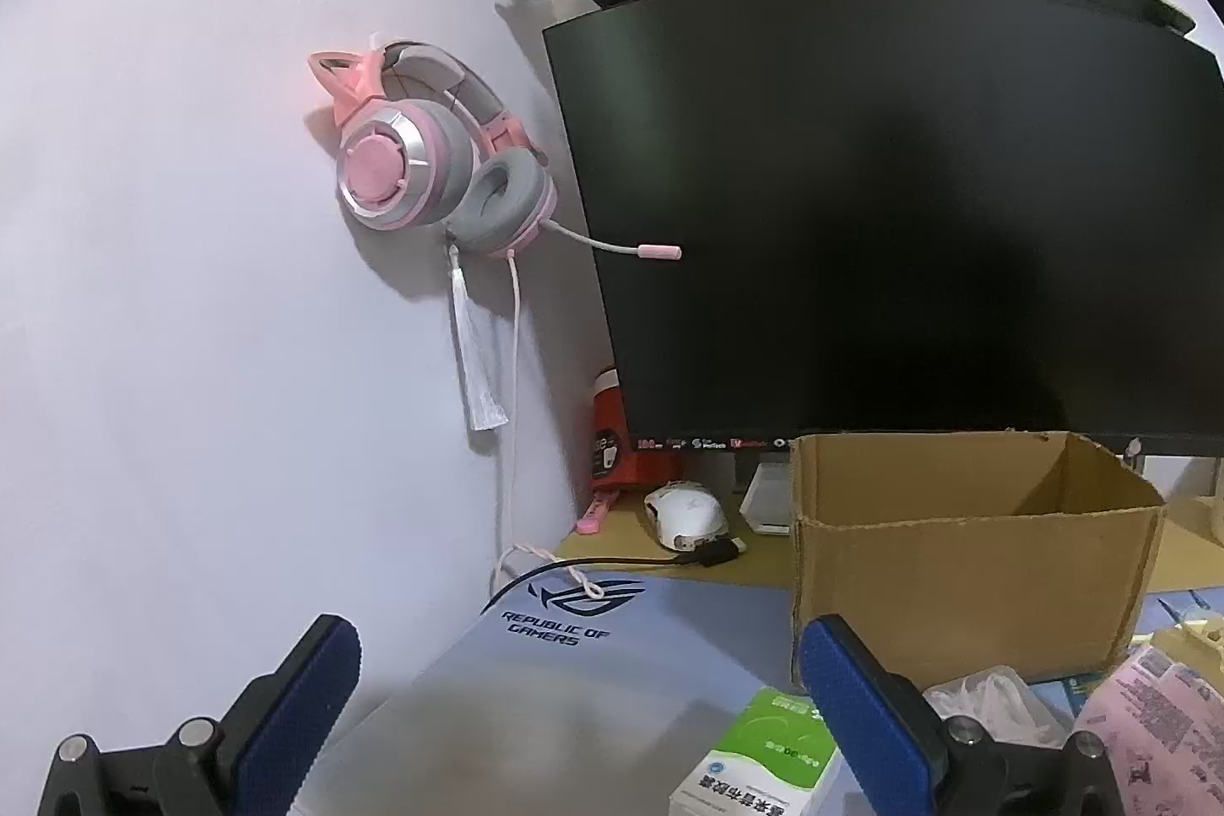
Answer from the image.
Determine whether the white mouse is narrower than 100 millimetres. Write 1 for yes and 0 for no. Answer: 1
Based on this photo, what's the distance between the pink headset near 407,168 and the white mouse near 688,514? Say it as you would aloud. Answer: three hundred forty-five millimetres
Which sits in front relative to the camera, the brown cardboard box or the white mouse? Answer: the brown cardboard box
